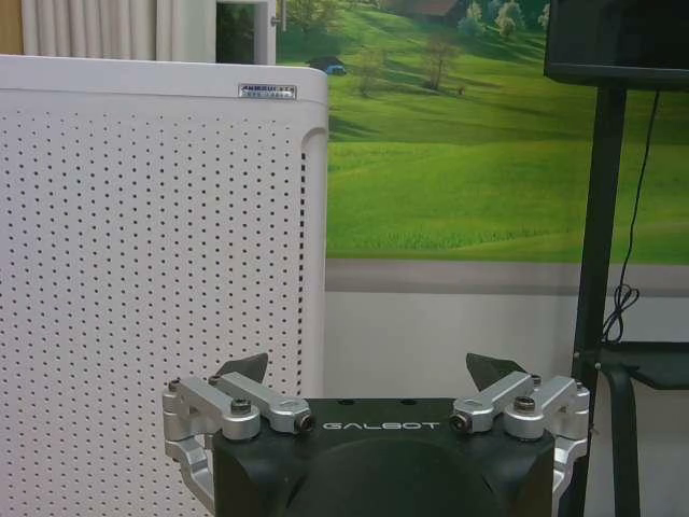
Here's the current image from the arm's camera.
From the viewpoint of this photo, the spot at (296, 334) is 54 centimetres away.
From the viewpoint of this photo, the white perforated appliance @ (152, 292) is 53 centimetres away.
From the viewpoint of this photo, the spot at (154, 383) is 54 centimetres away.
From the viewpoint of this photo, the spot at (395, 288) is 107 centimetres away.
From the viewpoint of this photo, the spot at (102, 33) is 84 centimetres away.
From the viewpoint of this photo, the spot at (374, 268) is 107 centimetres away.
